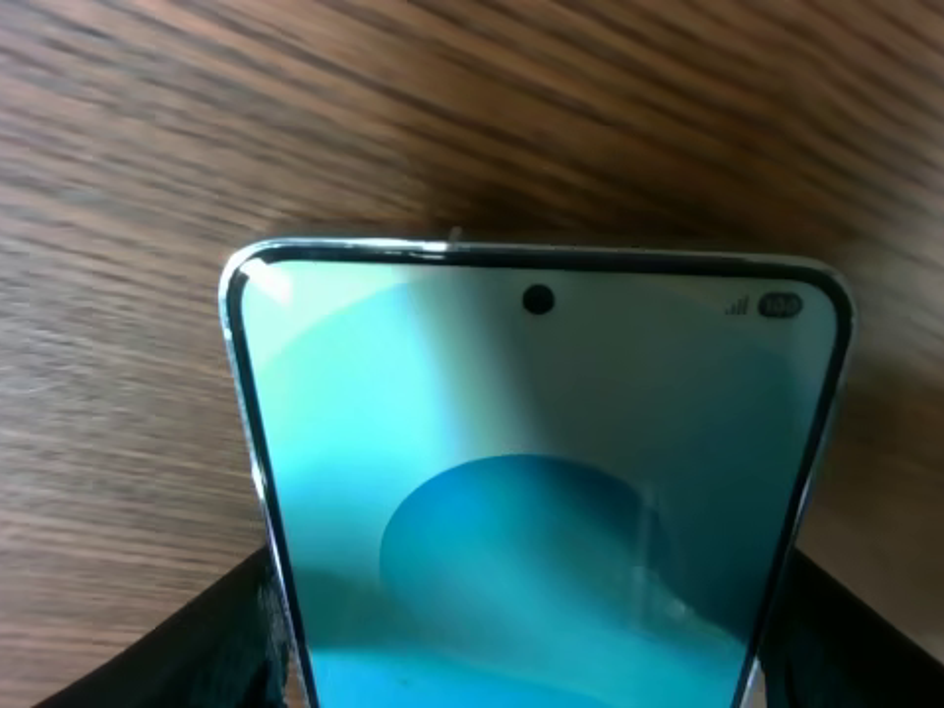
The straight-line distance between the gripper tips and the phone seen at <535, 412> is 3.8 cm.
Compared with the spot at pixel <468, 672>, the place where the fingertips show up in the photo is higher.
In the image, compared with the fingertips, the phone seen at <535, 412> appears higher.
